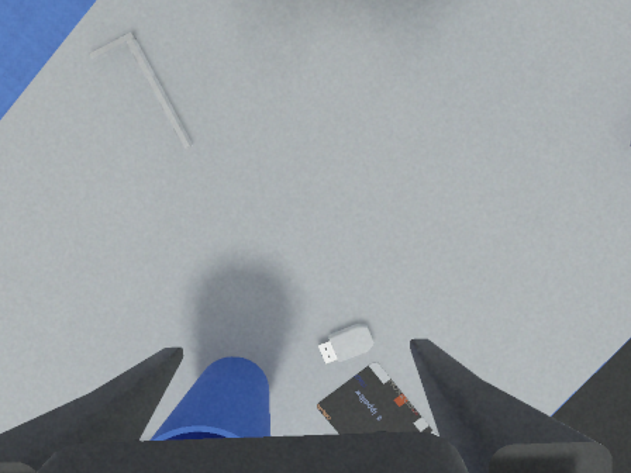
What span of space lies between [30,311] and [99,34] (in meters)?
0.186

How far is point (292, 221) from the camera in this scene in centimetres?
32.7

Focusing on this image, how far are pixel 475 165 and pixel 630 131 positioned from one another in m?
0.104

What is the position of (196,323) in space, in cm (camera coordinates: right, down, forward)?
(-8.1, 5.9, 33.8)

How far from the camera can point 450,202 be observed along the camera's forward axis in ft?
1.067

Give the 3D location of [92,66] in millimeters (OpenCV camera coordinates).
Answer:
(-138, -105, 310)

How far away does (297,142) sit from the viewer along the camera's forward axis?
31.8cm

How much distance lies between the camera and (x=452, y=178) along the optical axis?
32.2 cm

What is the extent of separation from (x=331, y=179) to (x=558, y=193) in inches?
5.97

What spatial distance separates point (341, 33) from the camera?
307 mm

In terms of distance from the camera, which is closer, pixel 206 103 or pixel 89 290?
pixel 206 103

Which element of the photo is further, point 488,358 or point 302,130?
point 488,358

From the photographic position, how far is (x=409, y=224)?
12.90 inches

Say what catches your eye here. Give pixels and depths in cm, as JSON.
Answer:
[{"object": "card", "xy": [371, 406], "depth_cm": 34.9}, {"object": "plug", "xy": [347, 344], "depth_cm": 33.4}]

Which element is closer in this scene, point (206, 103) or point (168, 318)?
point (206, 103)

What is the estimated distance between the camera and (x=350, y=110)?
31.5cm

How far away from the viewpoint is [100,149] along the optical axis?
31.8 cm

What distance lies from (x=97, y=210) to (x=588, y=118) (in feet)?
1.064
